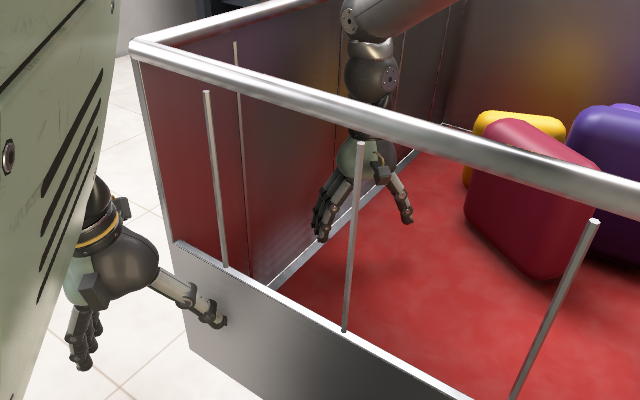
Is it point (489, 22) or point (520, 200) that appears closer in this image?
point (520, 200)

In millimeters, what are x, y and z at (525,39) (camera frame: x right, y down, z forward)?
(467, -365, 1067)

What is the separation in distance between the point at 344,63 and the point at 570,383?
55.0 centimetres

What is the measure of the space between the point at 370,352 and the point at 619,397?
0.406 meters

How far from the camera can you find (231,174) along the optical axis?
22.97 inches

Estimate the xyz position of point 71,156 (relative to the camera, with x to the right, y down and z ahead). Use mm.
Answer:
(-52, -9, 99)

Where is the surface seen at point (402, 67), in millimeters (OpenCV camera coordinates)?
(161, -259, 917)

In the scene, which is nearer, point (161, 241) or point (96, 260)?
point (96, 260)

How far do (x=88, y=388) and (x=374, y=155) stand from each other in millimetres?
802

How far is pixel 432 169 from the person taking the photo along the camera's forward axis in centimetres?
106.2

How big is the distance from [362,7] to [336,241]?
1.365 ft

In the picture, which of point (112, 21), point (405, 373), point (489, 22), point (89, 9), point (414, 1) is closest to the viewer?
point (89, 9)

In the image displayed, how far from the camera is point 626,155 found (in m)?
0.718

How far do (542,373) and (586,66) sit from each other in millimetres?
712

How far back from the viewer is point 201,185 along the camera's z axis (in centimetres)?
54.4

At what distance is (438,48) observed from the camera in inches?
41.32

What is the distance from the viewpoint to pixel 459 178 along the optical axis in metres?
1.034

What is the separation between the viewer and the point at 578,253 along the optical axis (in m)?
0.273

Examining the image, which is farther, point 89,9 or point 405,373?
point 405,373

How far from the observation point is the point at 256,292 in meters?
0.485

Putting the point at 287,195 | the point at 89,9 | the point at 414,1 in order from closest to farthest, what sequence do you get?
the point at 89,9
the point at 414,1
the point at 287,195

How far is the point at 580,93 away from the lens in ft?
3.463

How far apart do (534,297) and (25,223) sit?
0.795 meters
